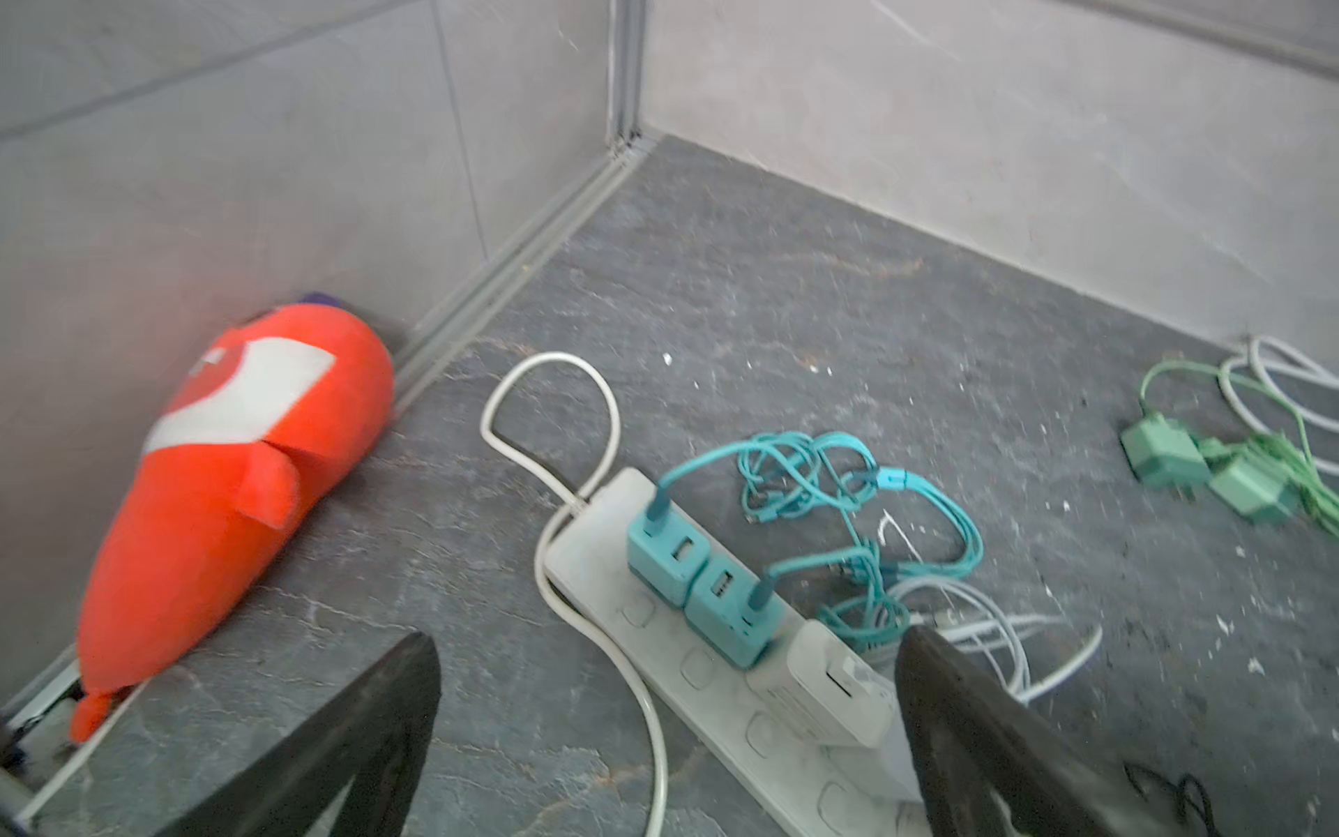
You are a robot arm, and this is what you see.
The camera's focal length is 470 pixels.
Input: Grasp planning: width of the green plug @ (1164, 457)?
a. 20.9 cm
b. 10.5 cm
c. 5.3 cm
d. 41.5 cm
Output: c
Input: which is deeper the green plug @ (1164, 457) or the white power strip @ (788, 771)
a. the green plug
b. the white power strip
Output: a
